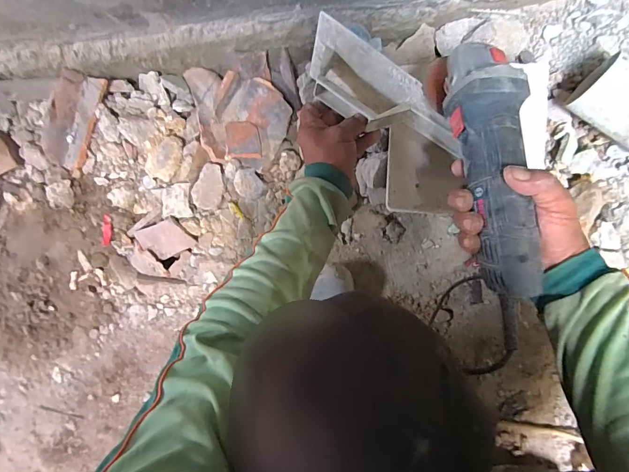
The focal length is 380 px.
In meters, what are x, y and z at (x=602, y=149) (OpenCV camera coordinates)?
(0.448, -0.134, 0.601)

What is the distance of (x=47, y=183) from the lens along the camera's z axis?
2.276 feet

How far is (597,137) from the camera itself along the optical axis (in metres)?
0.605

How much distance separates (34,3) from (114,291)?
0.469m

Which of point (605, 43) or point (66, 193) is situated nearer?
point (605, 43)

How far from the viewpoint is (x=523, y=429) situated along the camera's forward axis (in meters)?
0.632

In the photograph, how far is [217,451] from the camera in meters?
0.245

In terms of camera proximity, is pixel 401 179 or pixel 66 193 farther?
pixel 66 193

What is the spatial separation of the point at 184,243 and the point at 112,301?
0.579ft

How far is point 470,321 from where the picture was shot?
0.628 meters

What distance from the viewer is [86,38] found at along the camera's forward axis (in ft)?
2.032

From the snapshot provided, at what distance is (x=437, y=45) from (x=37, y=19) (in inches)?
24.90

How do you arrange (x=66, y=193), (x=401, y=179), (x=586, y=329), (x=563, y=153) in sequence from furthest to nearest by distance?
(x=66, y=193) > (x=563, y=153) > (x=401, y=179) > (x=586, y=329)

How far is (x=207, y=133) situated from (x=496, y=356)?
629 mm

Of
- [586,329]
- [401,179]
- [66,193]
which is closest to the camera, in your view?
[586,329]

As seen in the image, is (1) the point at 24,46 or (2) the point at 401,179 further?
(1) the point at 24,46

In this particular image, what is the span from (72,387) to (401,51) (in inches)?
32.30

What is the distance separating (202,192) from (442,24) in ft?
1.585

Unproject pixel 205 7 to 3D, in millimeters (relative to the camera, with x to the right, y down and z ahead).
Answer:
(-164, -342, 557)

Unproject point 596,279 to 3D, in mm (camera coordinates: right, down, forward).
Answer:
(251, 39, 345)

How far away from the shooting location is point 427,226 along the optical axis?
62.8cm

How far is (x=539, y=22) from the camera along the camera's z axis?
59.5 centimetres

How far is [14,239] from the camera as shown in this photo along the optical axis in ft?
2.341
